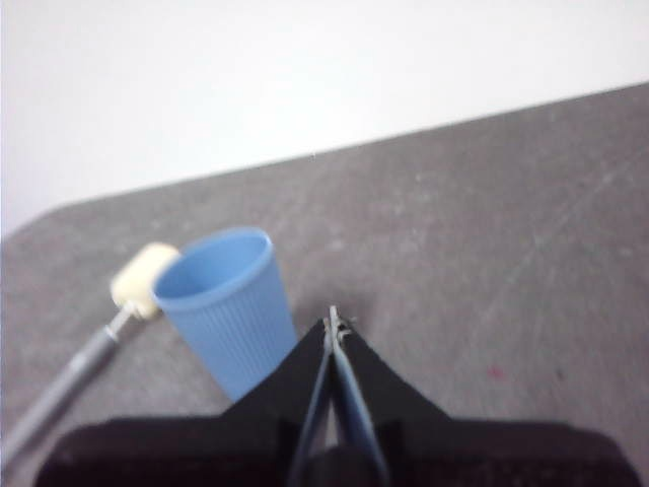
the grey handle at [102, 344] from gripper fingertips (inches) = 14.7
fingers to the blue ribbed cup at [221, 294] forward along the gripper's pointing direction (inches) = 4.8
lateral move to align with the blue ribbed cup at [221, 294] (inches; positive means right) = -2.5
